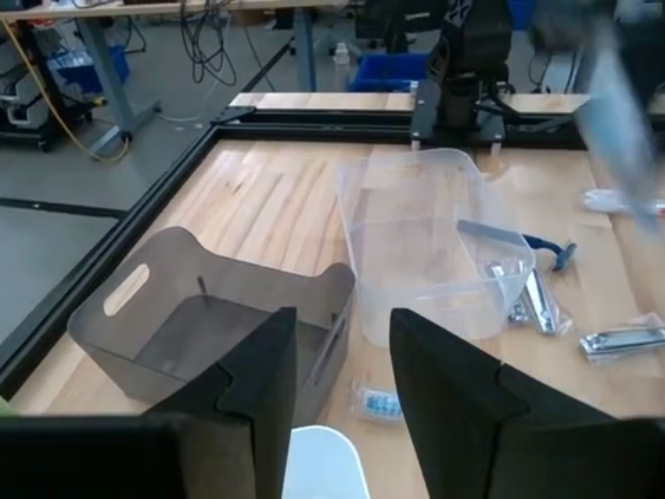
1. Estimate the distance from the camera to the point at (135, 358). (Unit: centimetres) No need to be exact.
38
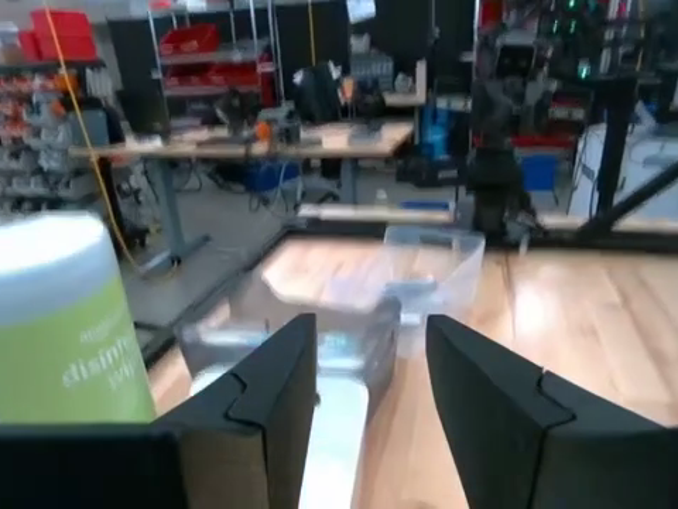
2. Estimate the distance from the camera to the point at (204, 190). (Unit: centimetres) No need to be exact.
456
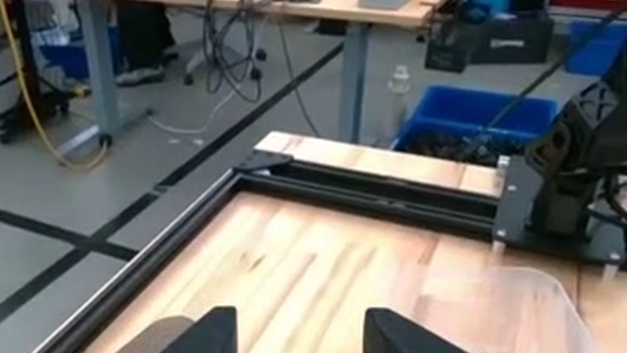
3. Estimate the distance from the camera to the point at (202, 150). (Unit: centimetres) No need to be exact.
285
